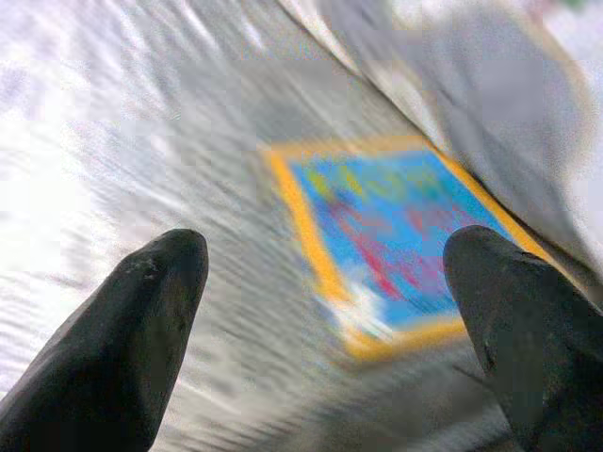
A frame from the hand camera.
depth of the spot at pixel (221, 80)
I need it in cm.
That's 37.2 centimetres.
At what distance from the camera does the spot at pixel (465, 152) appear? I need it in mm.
Around 294 millimetres.
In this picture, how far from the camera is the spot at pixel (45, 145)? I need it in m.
Depth: 0.281 metres.
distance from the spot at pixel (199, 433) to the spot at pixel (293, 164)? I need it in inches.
They're about 7.4 inches apart.
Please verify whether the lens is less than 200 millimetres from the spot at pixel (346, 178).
nope
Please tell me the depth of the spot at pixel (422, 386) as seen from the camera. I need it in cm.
It's roughly 19.5 centimetres from the lens.
